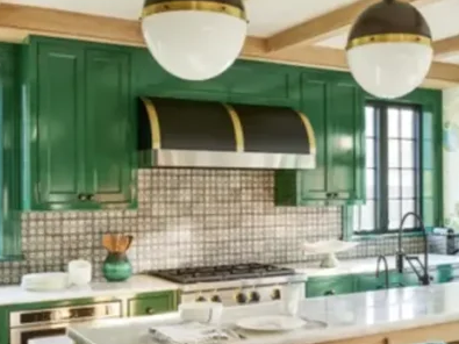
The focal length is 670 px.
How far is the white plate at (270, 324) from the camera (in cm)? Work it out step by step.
Edges: (234, 325), (306, 322)
Actual span ≈ 22.7 cm
Apparent span = √((306 - 234)² + (325 - 322)²) = 72 px
Depth = focal length × actual span / apparent span = 670 × 22.7 / 72 = 211.2 cm
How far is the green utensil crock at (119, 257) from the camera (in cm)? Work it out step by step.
Edges: (117, 232), (117, 282)
Actual span ≈ 31.4 cm
Apparent span = 282 - 232 = 50 px
Depth = focal length × actual span / apparent span = 670 × 31.4 / 50 = 420.8 cm
